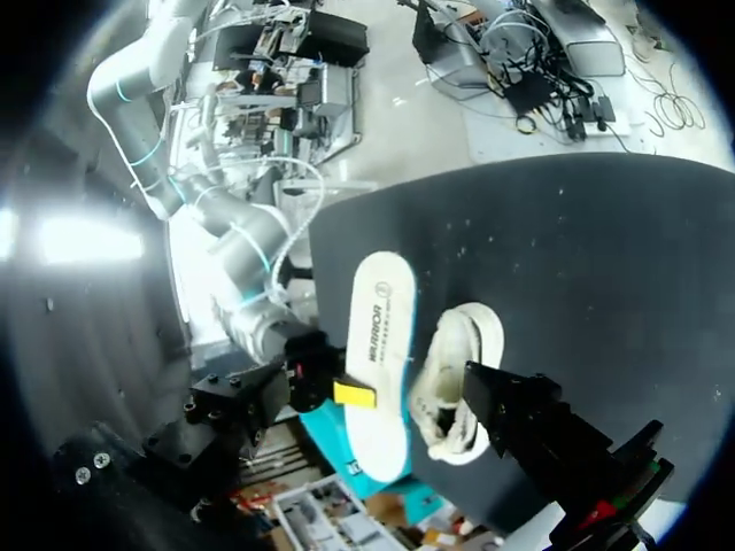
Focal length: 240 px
**Depth ordering question: the surface at column 289, row 480 in front of the surface at column 350, row 380 relative to the camera? Answer in JSON.**
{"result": false}

**What depth would a depth sensor at the camera report for the surface at column 498, row 115 (centimetres)? Answer in JSON.**
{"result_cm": 70.4}

**So how far away from us is the surface at column 370, row 88 in this picture (centimetres)? Answer in JSON.**
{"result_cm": 139.3}

**Which of the surface at column 570, row 276 and the surface at column 293, row 125 is at the front, depth-wise? Answer in JSON.**
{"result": "surface at column 570, row 276"}

